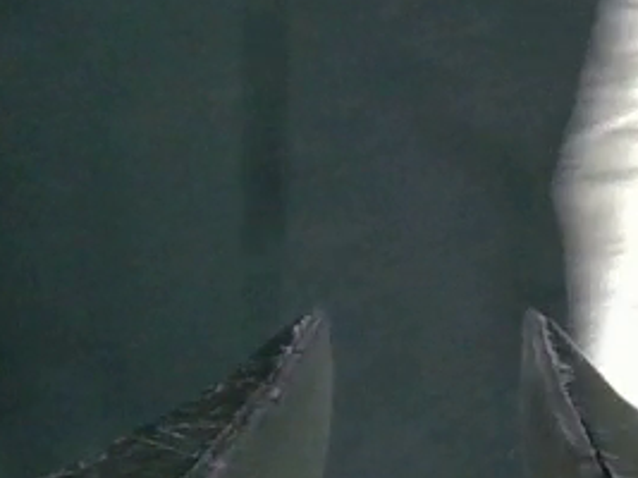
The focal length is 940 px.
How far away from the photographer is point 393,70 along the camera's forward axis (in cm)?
21.4

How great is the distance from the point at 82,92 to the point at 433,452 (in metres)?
0.125

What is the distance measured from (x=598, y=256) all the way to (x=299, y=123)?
0.077 meters

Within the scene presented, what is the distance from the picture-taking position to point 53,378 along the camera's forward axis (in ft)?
0.887

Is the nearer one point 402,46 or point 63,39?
point 402,46

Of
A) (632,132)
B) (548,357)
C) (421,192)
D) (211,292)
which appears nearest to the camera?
(548,357)

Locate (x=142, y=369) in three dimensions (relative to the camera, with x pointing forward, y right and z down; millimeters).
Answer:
(260, -46, 35)

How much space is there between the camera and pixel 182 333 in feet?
0.825

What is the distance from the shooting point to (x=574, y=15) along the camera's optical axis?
0.645 ft

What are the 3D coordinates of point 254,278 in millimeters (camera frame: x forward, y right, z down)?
(240, -15, 10)

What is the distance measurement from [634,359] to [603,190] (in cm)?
4.2

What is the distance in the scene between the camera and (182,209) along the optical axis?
0.791 ft

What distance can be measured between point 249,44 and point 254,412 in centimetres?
13.6

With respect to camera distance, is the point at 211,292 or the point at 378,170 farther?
the point at 211,292

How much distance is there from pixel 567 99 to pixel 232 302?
99mm

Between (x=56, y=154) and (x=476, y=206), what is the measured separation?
10.9 centimetres

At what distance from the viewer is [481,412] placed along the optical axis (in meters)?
0.229

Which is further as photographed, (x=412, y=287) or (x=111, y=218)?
(x=111, y=218)

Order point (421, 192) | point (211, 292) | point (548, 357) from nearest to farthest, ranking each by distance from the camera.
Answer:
1. point (548, 357)
2. point (421, 192)
3. point (211, 292)

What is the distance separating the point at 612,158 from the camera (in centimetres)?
20.2

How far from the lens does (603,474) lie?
0.082 m

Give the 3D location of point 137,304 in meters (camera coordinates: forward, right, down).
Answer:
(0.254, -0.046, 0.017)

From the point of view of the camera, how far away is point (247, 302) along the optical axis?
0.242 m
